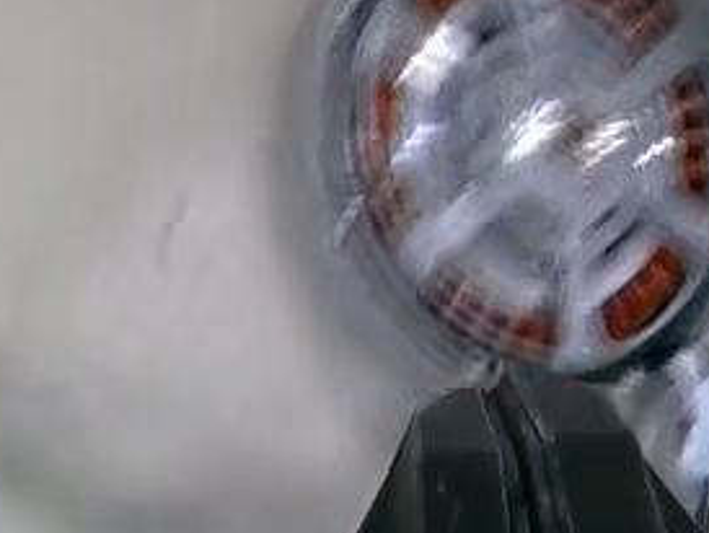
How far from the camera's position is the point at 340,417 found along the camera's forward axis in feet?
0.559

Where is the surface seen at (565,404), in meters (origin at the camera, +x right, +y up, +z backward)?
(0.017, -0.011, -0.082)

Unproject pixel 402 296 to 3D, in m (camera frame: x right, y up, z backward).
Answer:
(0.008, -0.005, -0.171)

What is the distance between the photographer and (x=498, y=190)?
6.89 inches

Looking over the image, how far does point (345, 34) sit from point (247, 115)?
0.072 ft

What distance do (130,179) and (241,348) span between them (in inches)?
1.27

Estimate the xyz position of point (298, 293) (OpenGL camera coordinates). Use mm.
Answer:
(-9, -5, -171)

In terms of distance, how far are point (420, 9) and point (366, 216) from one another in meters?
0.037

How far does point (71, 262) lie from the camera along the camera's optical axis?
0.162 m

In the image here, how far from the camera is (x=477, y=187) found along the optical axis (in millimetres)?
174

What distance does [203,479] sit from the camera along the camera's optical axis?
0.163 metres

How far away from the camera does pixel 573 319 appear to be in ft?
0.577

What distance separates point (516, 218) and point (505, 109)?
0.75 inches

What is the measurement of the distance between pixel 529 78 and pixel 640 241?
3.5 cm

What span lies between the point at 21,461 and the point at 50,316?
2.3 centimetres

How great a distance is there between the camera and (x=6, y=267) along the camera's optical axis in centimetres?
15.9

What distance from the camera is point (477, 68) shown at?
17.8 centimetres

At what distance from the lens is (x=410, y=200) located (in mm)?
171
